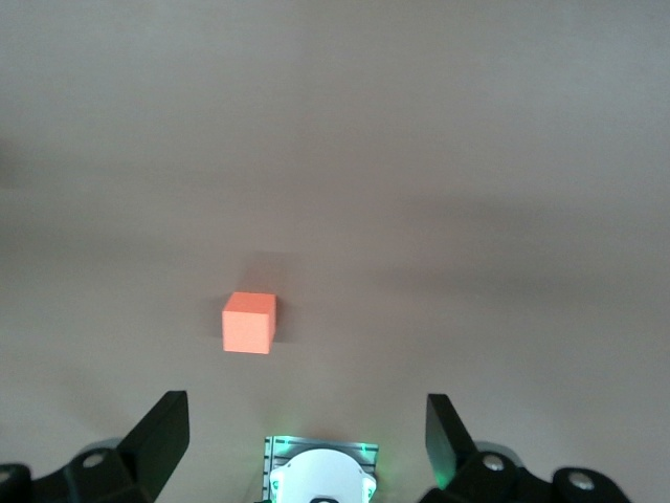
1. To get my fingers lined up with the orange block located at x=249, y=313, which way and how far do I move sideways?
Taken left-right from the claw, the orange block located at x=249, y=313 is located 10.2 centimetres to the left.
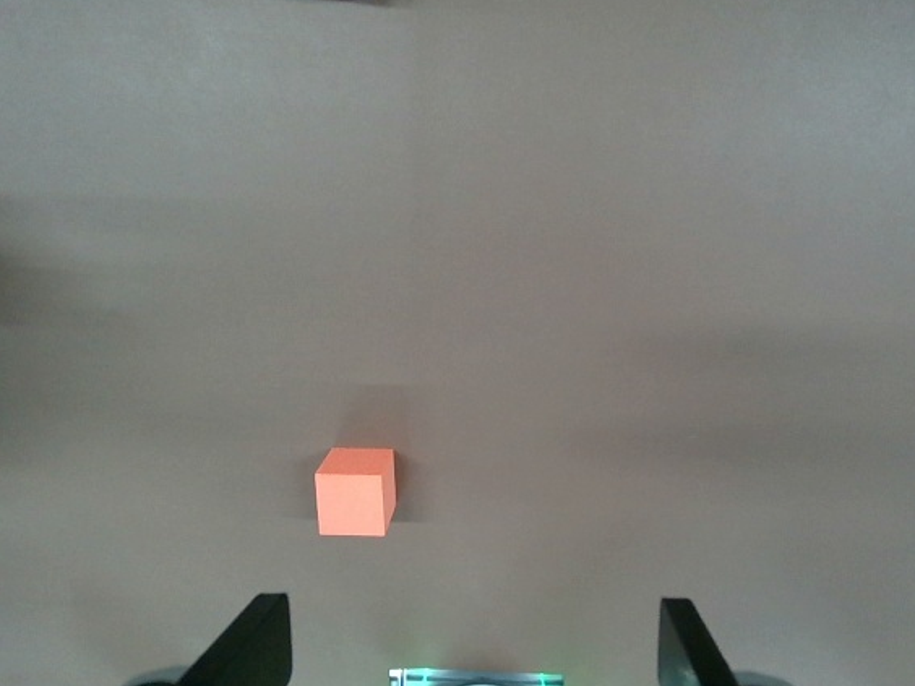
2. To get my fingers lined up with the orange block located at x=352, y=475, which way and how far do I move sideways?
Taken left-right from the claw, the orange block located at x=352, y=475 is located 13.7 centimetres to the left.
